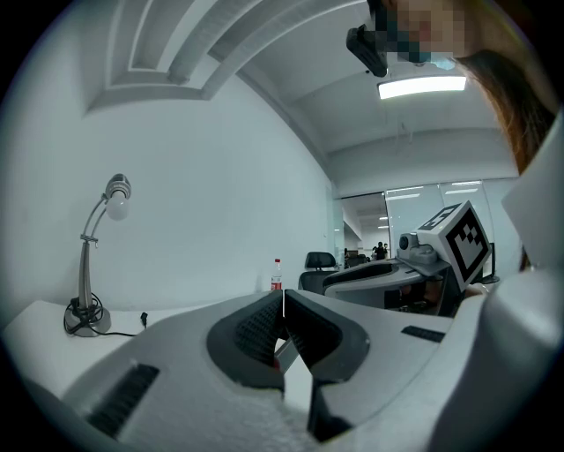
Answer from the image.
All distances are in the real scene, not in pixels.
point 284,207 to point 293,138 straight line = 89.0 cm
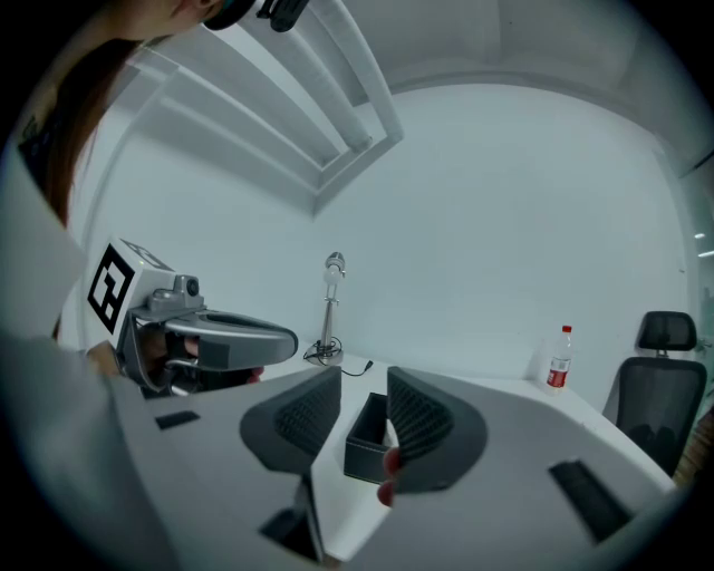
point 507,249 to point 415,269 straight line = 36.0 cm
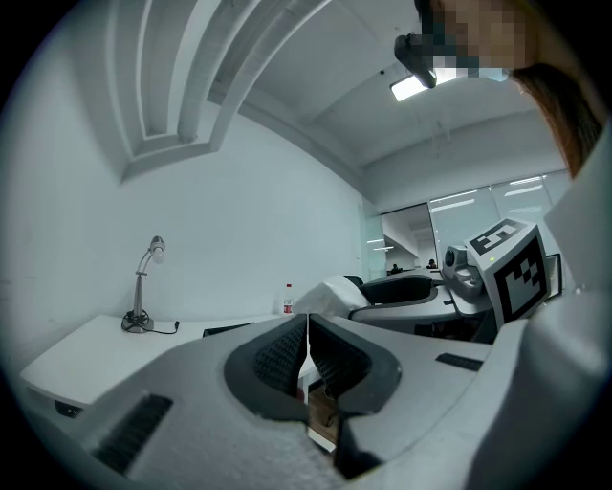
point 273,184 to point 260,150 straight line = 32.8 cm
